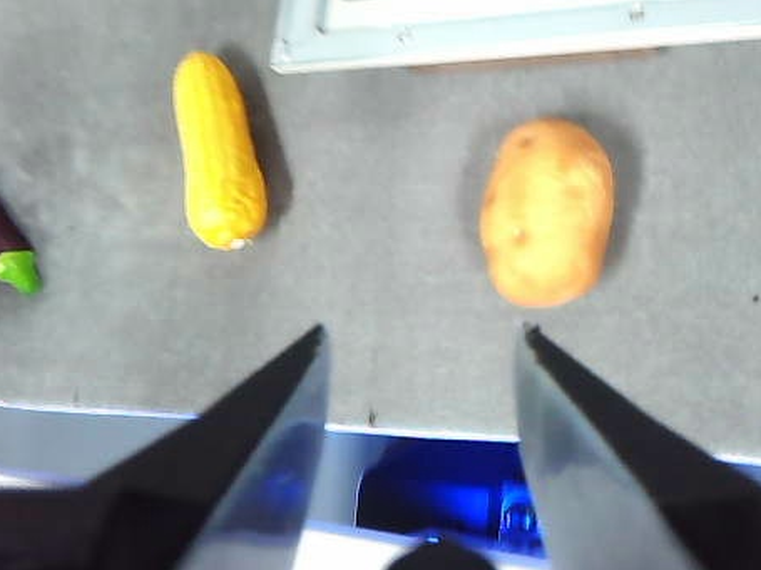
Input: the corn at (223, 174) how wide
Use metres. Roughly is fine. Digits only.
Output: 0.04
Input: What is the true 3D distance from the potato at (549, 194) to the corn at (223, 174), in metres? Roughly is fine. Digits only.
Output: 0.20
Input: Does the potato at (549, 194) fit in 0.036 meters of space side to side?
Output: No
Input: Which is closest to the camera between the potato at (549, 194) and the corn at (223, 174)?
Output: potato
